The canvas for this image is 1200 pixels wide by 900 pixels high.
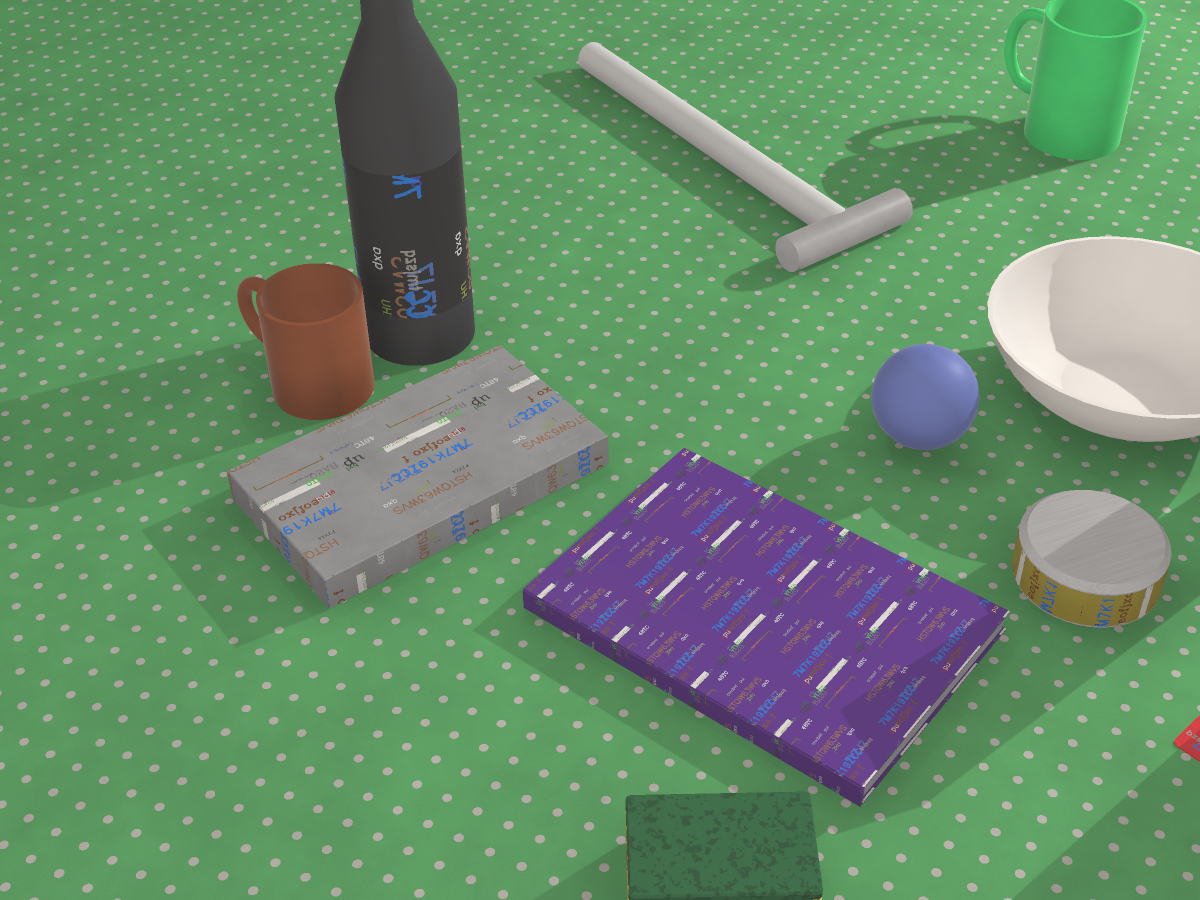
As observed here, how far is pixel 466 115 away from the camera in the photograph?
138.3 cm

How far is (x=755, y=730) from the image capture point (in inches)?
34.64

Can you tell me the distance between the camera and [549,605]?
94.5cm

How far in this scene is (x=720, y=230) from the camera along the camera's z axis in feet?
4.11

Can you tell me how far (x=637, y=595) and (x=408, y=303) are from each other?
27.6 cm

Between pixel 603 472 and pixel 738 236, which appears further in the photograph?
pixel 738 236

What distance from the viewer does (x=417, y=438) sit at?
103.9 cm

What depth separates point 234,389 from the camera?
1.12 meters

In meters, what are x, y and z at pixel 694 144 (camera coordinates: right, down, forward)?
(0.075, -0.243, 1.328)

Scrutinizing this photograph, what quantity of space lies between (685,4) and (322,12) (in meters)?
0.33

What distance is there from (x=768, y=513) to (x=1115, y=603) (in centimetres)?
20.4

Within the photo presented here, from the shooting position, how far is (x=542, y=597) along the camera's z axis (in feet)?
3.11

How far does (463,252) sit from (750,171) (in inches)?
11.14

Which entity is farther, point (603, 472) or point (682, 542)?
point (603, 472)

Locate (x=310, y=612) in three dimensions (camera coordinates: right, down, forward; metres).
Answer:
(-0.167, 0.094, 0.963)

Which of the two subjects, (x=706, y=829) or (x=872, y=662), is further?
(x=872, y=662)

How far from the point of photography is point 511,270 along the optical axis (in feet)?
3.99
